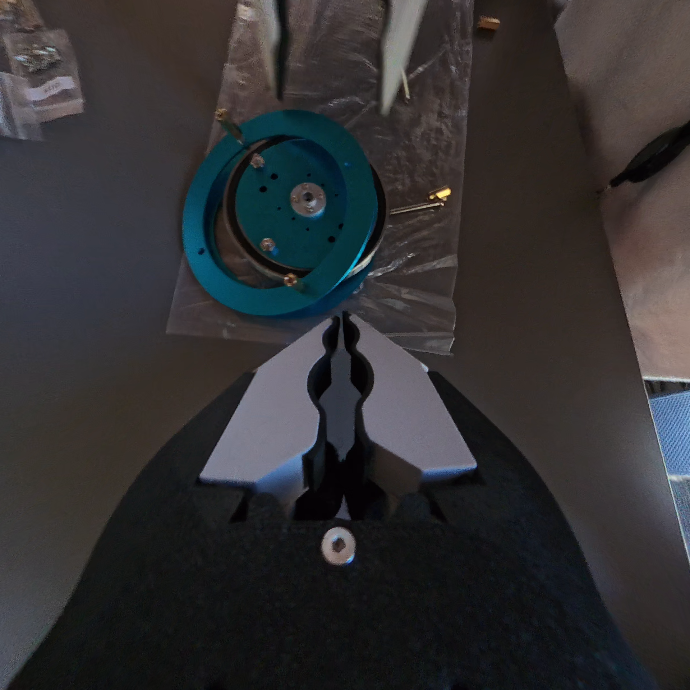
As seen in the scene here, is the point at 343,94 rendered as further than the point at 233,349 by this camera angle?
Yes

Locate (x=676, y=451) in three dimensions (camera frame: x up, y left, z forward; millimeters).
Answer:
(-113, -351, 307)

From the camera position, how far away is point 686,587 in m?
0.18

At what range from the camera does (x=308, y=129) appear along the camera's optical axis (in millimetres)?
160

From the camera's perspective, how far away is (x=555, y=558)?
5.2 cm

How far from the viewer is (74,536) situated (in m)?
0.15

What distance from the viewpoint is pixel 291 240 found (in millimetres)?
162

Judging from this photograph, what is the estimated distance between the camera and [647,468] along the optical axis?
0.607 feet

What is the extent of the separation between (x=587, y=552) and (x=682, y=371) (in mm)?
146

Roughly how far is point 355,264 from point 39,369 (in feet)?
0.62

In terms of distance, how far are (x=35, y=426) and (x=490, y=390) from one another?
10.53 inches

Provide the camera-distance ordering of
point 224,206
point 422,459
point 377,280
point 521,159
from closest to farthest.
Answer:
point 422,459 → point 224,206 → point 377,280 → point 521,159

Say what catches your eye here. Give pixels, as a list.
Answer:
- clear plastic bag (410, 149)

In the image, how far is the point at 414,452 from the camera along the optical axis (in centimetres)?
7.0

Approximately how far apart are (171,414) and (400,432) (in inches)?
5.87

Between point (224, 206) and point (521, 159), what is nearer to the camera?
point (224, 206)

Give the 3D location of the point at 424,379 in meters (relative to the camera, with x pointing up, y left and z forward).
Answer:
(-0.011, -0.025, 0.093)

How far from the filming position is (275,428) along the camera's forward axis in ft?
0.25
